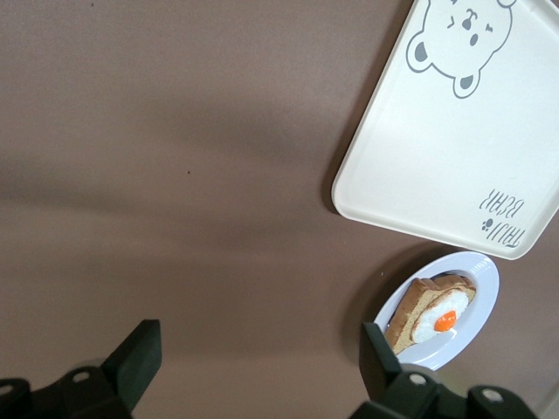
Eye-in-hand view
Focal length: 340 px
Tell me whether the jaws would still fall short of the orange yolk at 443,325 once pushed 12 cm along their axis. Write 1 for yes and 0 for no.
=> 1
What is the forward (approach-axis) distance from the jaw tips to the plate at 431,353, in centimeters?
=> 32.2 cm
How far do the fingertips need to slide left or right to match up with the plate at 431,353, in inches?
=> right: 9.1 in
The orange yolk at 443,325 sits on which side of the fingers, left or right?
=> right
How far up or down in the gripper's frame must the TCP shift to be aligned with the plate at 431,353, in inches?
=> down: 6.9 in
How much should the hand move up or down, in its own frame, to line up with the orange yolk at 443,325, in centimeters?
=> down: 10.4 cm
